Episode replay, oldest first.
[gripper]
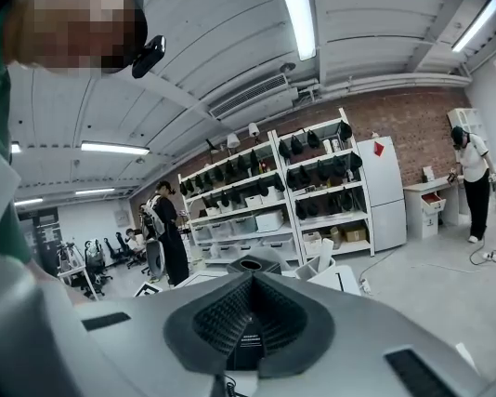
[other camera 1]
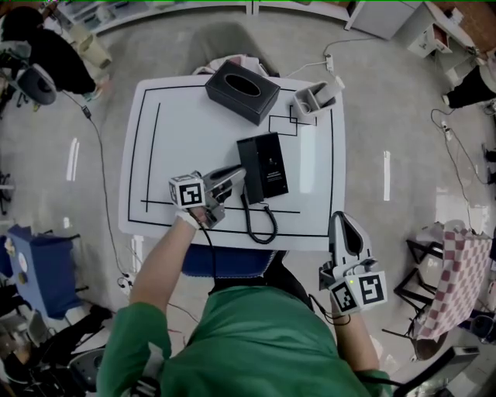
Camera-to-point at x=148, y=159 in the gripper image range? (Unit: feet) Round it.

approx. 11 ft

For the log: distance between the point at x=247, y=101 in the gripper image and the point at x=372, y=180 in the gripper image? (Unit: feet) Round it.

approx. 7 ft

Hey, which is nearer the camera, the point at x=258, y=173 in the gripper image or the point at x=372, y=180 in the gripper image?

the point at x=372, y=180 in the gripper image

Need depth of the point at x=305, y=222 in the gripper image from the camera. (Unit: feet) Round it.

approx. 6 ft

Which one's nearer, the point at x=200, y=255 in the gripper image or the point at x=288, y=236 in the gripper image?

the point at x=288, y=236 in the gripper image

